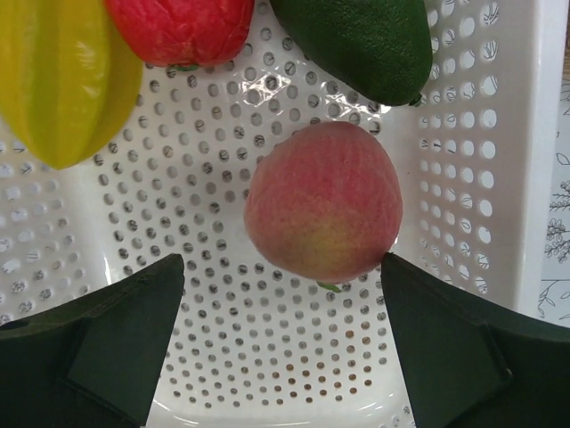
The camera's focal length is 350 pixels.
**Which side border of the image, right or left, has more space between it and the dark green avocado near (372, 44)?**
left

**To group a napkin with the dark green avocado, which side of the photo, left or right, should it be placed on?**
right

